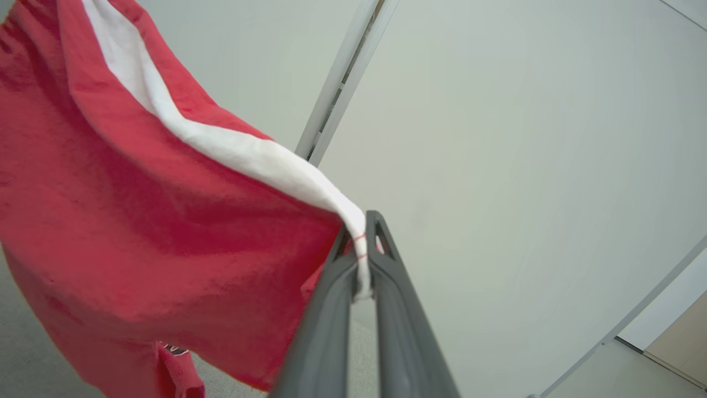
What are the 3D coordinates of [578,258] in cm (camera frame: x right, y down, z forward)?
(61.8, 16.5, 72.7)

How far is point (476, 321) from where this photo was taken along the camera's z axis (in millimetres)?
818

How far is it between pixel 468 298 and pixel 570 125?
1.753ft

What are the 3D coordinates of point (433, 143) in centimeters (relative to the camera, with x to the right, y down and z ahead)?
(21.3, -14.3, 71.5)

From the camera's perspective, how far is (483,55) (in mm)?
650

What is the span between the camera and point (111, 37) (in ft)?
0.536

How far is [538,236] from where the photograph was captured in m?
0.730

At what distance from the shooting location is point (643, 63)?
1.966 feet

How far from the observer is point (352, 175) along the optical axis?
2.520 feet

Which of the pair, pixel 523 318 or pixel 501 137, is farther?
pixel 523 318

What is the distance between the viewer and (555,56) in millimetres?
627

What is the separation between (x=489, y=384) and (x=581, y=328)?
0.331 meters

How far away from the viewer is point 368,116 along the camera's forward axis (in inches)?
28.47

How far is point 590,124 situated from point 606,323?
22.80 inches

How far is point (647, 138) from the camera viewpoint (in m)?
0.633

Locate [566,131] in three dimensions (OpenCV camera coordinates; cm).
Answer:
(53.1, -16.4, 66.0)

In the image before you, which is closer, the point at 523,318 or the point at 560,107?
the point at 560,107

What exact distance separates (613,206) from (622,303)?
29.6 cm

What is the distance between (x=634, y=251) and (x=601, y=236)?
0.103m

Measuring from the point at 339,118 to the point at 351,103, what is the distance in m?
0.051
